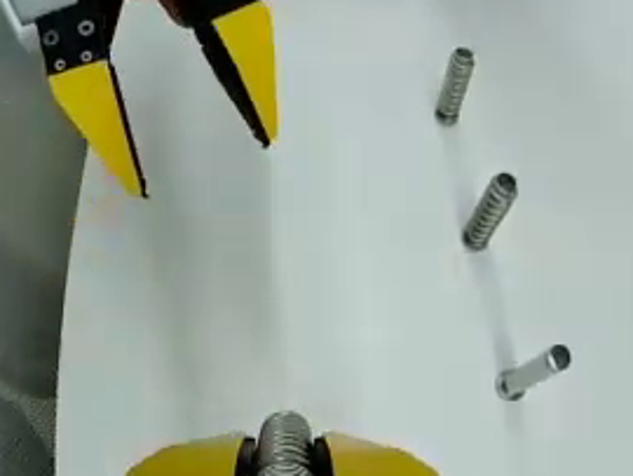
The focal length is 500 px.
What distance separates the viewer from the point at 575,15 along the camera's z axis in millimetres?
389

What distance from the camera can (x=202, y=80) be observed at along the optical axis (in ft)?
1.099

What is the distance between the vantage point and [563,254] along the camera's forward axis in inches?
10.62

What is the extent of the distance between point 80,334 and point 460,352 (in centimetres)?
20.1

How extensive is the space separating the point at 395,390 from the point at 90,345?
0.160m

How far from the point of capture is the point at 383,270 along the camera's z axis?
0.868ft

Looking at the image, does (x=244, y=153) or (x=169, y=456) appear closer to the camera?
(x=169, y=456)

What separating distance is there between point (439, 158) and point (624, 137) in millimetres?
158

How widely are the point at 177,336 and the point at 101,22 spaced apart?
16.1cm

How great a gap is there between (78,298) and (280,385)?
123 millimetres

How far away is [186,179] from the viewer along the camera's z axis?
0.293 m

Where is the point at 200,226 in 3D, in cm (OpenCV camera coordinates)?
(-6.6, -0.7, 27.6)

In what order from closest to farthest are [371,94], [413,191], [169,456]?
[169,456] < [413,191] < [371,94]

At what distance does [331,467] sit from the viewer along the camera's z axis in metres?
0.095

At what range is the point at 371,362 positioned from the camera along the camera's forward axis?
24.0 centimetres

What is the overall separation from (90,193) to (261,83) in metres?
0.181

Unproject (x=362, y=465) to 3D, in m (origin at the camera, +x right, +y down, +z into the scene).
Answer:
(0.010, 0.047, 0.095)

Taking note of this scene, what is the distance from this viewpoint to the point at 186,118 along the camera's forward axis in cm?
31.7

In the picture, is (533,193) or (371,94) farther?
(371,94)

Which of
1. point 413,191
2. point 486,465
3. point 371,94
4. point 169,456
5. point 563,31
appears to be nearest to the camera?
point 169,456

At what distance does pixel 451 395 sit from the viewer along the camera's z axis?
9.14 inches

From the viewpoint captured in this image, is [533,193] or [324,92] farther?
[324,92]

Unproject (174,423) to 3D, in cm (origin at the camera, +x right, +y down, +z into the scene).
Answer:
(-6.8, 9.1, 22.3)
